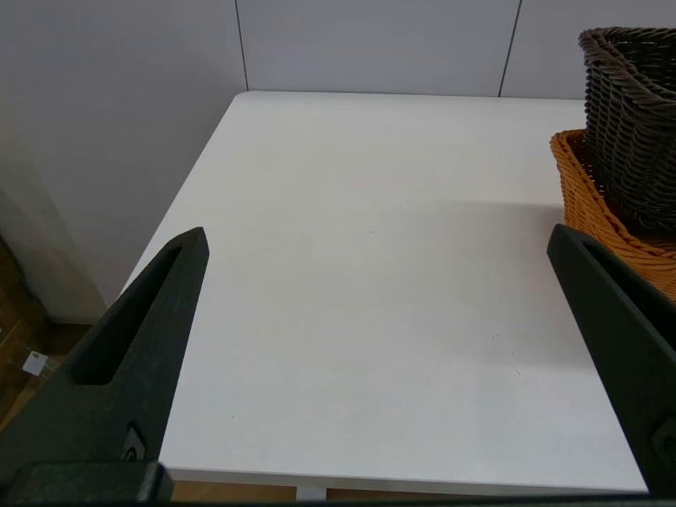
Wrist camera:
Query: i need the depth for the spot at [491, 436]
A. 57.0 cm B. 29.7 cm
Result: B
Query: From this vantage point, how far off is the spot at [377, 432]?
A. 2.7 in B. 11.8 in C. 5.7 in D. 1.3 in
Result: B
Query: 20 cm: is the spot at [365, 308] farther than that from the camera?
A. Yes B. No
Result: A
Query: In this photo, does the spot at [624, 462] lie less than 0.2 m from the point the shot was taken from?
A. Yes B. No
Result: B
